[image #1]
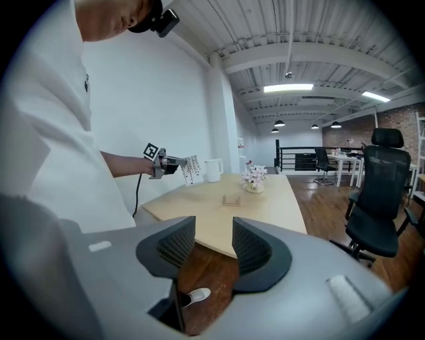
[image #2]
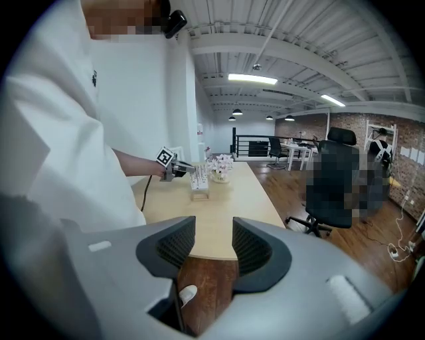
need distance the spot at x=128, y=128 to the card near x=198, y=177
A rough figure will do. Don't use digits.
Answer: twenty-eight inches
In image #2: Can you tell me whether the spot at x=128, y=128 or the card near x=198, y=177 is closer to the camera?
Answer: the card near x=198, y=177
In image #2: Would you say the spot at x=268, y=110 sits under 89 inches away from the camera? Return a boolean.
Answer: false
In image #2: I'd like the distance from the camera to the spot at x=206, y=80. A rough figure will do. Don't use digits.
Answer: one hundred ten inches
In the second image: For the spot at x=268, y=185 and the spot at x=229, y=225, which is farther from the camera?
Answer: the spot at x=268, y=185
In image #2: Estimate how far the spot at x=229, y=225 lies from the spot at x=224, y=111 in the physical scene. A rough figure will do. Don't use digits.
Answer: two hundred twenty-seven inches
